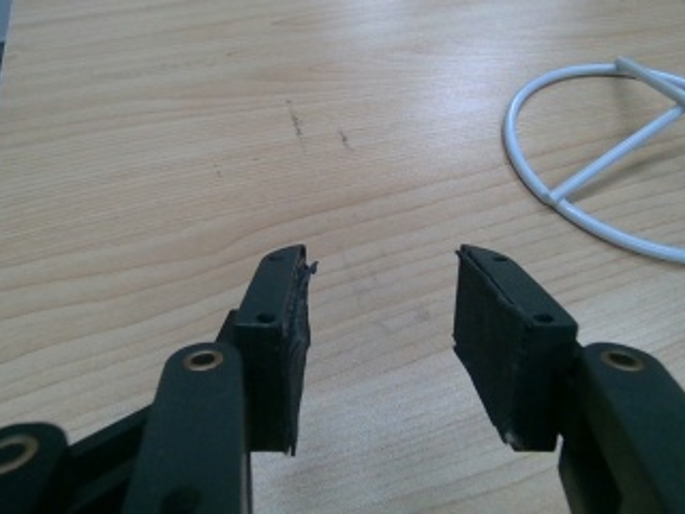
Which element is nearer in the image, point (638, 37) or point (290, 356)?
point (290, 356)

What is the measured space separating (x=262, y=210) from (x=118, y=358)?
8.1cm

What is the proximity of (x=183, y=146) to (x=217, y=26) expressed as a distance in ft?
0.360

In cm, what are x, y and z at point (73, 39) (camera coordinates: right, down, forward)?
(-16.3, -13.2, 27.4)

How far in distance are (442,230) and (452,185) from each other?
0.027 metres

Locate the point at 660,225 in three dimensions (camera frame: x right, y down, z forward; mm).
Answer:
(135, -13, 199)

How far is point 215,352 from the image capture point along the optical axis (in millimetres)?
71

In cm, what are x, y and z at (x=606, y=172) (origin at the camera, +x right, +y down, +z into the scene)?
(12.3, -3.9, 21.8)

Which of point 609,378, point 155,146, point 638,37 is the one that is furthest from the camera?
point 638,37

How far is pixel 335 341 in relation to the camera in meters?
0.165

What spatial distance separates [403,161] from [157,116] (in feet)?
0.417

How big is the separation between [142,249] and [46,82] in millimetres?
140

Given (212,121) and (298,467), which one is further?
(212,121)

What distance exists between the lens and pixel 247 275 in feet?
0.591

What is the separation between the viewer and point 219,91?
9.74 inches

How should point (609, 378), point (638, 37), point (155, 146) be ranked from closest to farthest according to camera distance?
1. point (609, 378)
2. point (155, 146)
3. point (638, 37)

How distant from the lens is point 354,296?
0.577 ft

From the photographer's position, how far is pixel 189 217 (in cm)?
19.6

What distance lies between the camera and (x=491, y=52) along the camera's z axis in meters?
0.274

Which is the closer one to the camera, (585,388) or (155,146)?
(585,388)

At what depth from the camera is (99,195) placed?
0.662 feet

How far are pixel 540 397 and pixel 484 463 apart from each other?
7.8 cm

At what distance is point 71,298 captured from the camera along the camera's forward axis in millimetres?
172
